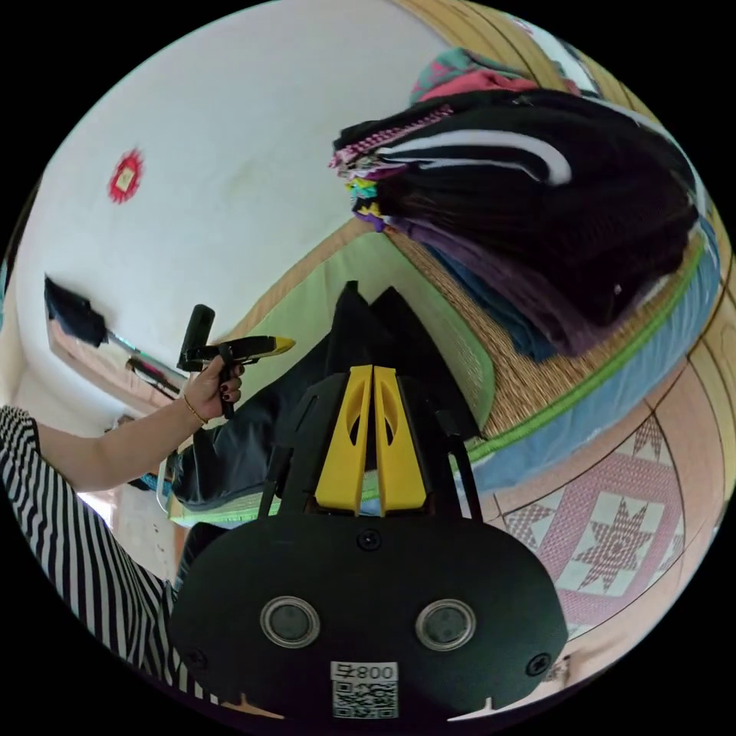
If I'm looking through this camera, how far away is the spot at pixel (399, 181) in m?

Roughly 0.334 m.

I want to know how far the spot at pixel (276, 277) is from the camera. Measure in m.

Roughly 1.075 m.

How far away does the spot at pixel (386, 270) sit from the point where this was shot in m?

Roughly 0.527 m.

